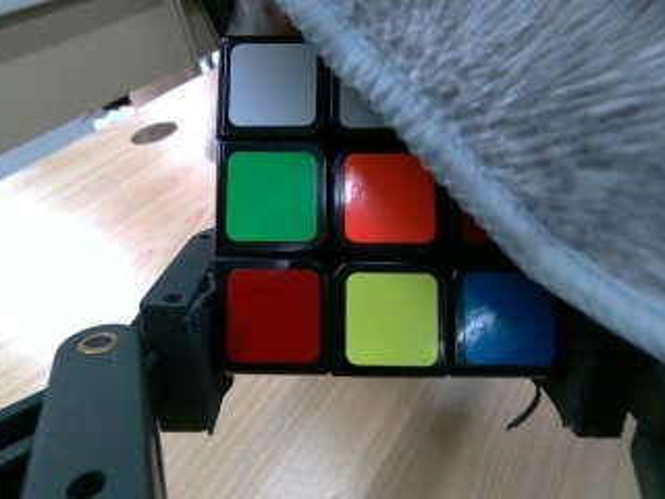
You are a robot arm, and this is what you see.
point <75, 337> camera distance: 2.9 inches
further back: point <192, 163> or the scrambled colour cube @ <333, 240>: Point <192, 163>
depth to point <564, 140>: 3.1 inches
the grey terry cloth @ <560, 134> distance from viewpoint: 3.1 inches
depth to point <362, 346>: 3.3 inches
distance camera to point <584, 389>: 3.0 inches
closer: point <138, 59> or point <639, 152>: Point <639, 152>
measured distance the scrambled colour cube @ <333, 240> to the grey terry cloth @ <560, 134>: 1.7 inches
